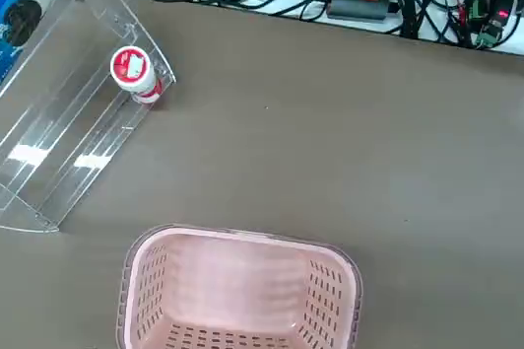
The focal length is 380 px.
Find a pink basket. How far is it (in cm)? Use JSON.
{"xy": [233, 309], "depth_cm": 65.0}
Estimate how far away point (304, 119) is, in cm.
63.5
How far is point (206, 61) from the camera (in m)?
0.623
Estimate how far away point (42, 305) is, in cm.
64.6
